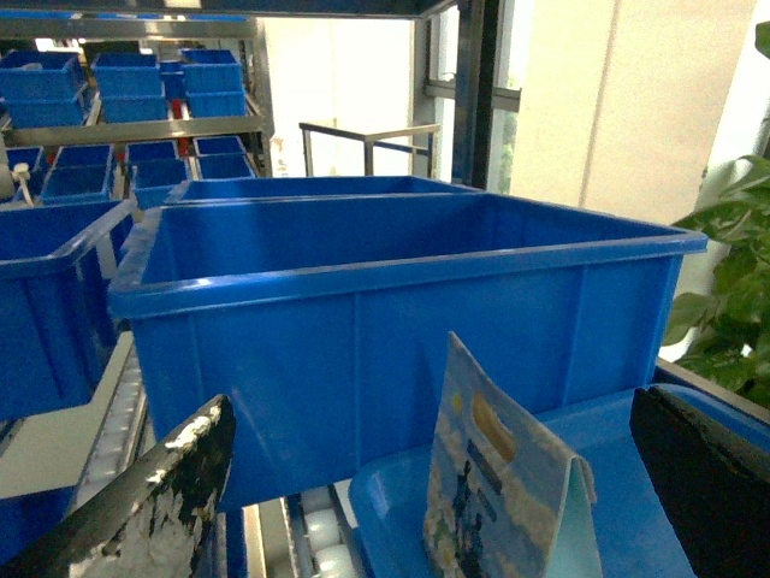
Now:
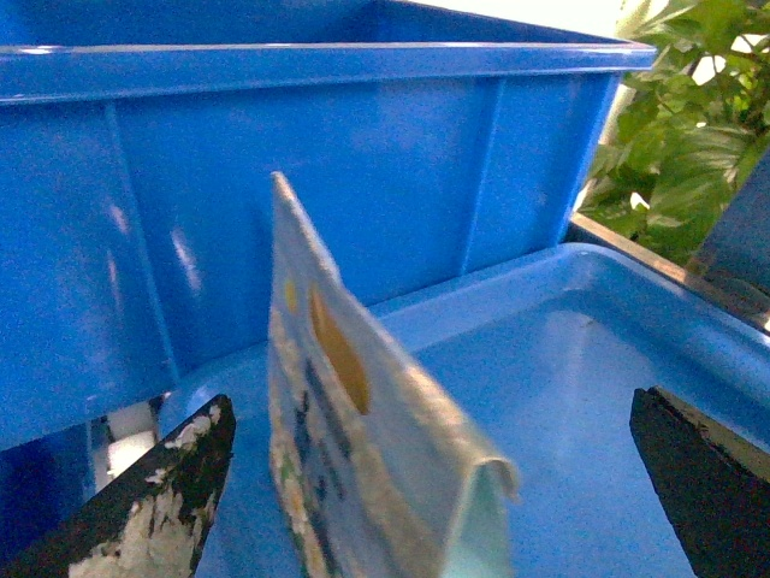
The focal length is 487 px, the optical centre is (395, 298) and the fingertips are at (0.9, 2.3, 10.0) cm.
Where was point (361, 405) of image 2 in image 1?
[508, 456]
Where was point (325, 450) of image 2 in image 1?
[482, 494]
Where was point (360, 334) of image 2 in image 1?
[510, 412]
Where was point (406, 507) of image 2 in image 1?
[537, 504]
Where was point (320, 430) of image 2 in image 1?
[478, 482]
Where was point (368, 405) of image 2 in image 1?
[513, 454]
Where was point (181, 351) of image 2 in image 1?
[363, 447]
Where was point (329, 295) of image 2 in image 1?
[489, 396]
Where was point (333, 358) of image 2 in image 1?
[489, 434]
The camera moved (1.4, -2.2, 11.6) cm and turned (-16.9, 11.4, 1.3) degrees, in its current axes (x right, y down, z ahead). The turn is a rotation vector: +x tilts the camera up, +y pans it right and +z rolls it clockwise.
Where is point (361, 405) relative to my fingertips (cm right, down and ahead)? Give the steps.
In image 1: (508, 456)
Lens distortion: small
With the camera's turn undone = (508, 456) rotated by (16.9, -11.4, -1.3) degrees = (407, 303)
Disparity in y = 303 - 405 = -102 px
Pixels from centre = 303 - 298 = 5 px
Depth = (focal length * move down - pixels from centre * move ahead) / disparity = (487 * (-2.2) - 5 * 11.6) / (-102) = (-1071.4 - 58) / (-102) = -1129.4 / (-102) = 11.1 cm
Right of the camera = (x - centre x) * depth / focal length = (361 - 395) * 11.1 / 487 = -0.8 cm
Down from the camera = (y - centre y) * depth / focal length = (405 - 298) * 11.1 / 487 = 2.4 cm
Offset = (right, down, depth) - fingertips = (-0.8, 2.4, 11.1) - (0.9, 2.3, 10.0) = (-1.7, 0.1, 1.1) cm
Between the fingers? maybe
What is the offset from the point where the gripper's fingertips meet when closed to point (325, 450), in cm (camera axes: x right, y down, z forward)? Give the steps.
In image 1: (482, 494)
Lens distortion: small
With the camera's turn undone = (482, 494) rotated by (16.9, -11.4, -1.3) degrees = (383, 338)
Disparity in y = 338 - 450 = -112 px
Pixels from centre = 338 - 298 = 40 px
Depth = (focal length * move down - pixels from centre * move ahead) / disparity = (487 * (-2.2) - 40 * 11.6) / (-112) = (-1071.4 - 464) / (-112) = -1535.4 / (-112) = 13.7 cm
Right of the camera = (x - centre x) * depth / focal length = (325 - 395) * 13.7 / 487 = -2.0 cm
Down from the camera = (y - centre y) * depth / focal length = (450 - 298) * 13.7 / 487 = 4.3 cm
Offset = (right, down, depth) - fingertips = (-2.0, 4.3, 13.7) - (0.9, 2.3, 10.0) = (-2.9, 2.0, 3.7) cm
Between the fingers? no
